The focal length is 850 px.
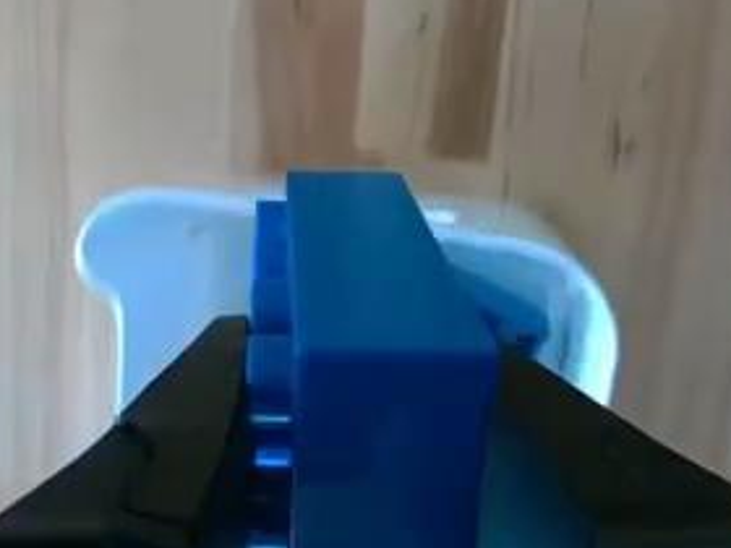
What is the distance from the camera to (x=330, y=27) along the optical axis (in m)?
0.267

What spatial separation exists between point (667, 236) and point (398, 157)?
0.084 m

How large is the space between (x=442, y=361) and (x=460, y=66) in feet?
0.647

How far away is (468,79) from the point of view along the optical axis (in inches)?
10.34

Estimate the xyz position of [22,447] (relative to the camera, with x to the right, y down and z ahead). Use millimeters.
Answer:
(-142, 72, 341)

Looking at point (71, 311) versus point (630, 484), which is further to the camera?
point (71, 311)

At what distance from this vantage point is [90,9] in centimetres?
28.2

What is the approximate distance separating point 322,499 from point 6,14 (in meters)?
0.269

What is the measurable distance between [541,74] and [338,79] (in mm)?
63

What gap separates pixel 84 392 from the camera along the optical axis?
0.326 metres

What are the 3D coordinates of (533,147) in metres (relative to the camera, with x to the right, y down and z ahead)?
(0.051, -0.039, 0.264)

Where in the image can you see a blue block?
[372, 377]

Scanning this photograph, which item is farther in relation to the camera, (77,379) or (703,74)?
(77,379)

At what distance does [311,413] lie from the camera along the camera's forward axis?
0.079m

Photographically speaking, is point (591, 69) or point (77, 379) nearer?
point (591, 69)

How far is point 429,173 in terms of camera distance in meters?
0.274

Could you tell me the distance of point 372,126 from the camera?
0.274 meters

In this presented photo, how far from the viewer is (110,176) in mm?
298
